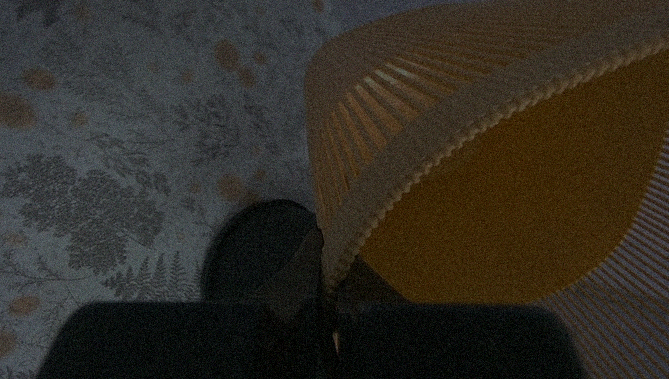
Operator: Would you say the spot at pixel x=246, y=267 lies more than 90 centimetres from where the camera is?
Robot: Nope.
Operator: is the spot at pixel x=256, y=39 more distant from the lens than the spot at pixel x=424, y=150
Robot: Yep.
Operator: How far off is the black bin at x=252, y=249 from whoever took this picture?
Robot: Roughly 46.5 centimetres from the viewpoint.
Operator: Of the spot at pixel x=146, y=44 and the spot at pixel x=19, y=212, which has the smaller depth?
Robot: The spot at pixel x=19, y=212 is nearer the lens.
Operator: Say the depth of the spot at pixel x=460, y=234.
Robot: That's 23.2 centimetres.
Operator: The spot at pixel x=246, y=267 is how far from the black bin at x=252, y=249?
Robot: About 2.6 centimetres, straight-line.
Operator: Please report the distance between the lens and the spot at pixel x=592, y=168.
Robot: The spot at pixel x=592, y=168 sits about 19.6 centimetres away.
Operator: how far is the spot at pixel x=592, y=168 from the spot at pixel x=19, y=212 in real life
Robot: I'd say 47.3 centimetres.
